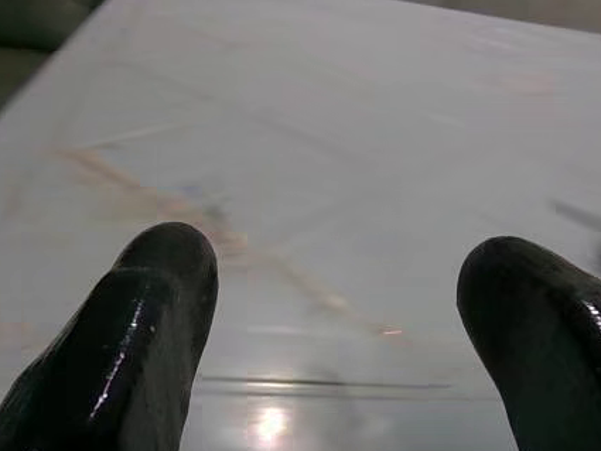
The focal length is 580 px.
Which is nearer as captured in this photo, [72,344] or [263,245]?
[72,344]

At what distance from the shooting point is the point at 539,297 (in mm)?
81

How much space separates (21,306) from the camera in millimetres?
185

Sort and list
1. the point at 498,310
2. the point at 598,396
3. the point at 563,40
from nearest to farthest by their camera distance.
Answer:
1. the point at 598,396
2. the point at 498,310
3. the point at 563,40

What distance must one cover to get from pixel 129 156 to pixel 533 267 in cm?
23.6

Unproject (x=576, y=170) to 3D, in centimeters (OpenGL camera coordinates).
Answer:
(17.4, 3.5, -36.1)

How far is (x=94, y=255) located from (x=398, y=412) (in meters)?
0.121

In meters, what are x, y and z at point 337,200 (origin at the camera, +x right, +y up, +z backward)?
(0.018, 0.012, -0.282)

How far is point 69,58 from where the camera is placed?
39.5 centimetres

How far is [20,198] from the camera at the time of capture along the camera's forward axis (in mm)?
237

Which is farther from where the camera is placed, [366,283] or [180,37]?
[180,37]

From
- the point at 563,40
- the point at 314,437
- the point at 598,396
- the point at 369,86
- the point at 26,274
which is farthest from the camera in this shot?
the point at 563,40

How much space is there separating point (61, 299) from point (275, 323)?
71 mm

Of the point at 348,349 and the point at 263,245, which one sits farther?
the point at 263,245

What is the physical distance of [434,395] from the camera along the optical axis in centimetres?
18.3

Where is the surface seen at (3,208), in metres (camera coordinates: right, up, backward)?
(-0.119, 0.007, -0.229)

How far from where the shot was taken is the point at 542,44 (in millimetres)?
719

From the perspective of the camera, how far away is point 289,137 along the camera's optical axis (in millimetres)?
338

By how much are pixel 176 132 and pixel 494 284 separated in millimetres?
255

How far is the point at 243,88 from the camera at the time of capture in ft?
1.308

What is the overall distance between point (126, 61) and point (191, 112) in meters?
0.098

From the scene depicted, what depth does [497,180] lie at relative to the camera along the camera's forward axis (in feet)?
1.085

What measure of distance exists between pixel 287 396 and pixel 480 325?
8.8 cm
